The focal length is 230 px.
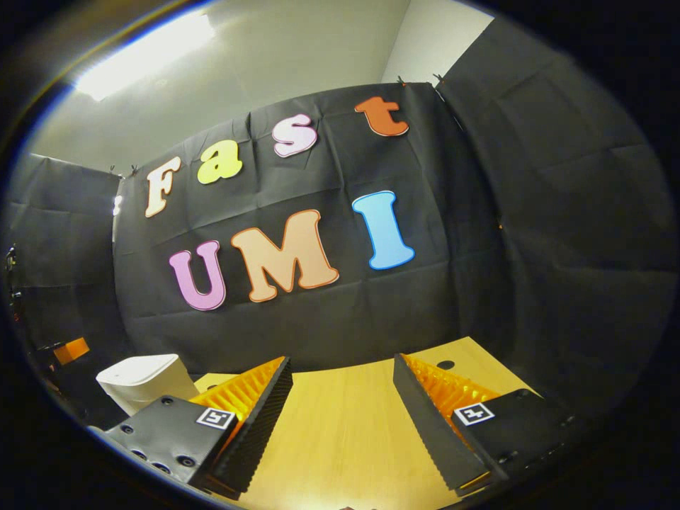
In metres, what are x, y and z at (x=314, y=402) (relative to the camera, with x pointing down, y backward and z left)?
(0.475, -0.538, 0.070)

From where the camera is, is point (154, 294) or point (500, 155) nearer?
point (500, 155)

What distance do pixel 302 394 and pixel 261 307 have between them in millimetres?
386

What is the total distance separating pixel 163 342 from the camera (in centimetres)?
77.9

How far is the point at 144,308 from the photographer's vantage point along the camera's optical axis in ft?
2.55

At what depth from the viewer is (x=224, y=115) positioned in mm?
1344

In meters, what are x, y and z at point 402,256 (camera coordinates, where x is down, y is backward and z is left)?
(0.003, -0.790, -0.218)

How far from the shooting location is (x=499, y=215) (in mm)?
766

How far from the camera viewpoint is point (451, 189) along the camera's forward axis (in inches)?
31.27

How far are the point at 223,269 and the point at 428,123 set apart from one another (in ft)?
3.62

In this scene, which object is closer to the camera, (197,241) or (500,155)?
(500,155)

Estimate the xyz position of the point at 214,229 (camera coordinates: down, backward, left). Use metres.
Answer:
(-0.126, -0.837, 0.500)

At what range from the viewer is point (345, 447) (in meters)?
0.32

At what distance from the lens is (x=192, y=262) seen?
827 millimetres

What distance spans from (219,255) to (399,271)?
2.235 ft

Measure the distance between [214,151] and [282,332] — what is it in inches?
37.62

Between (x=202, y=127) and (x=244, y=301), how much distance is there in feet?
5.32

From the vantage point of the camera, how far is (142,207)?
839mm

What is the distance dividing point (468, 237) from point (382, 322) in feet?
1.56

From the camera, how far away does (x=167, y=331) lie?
0.80 metres
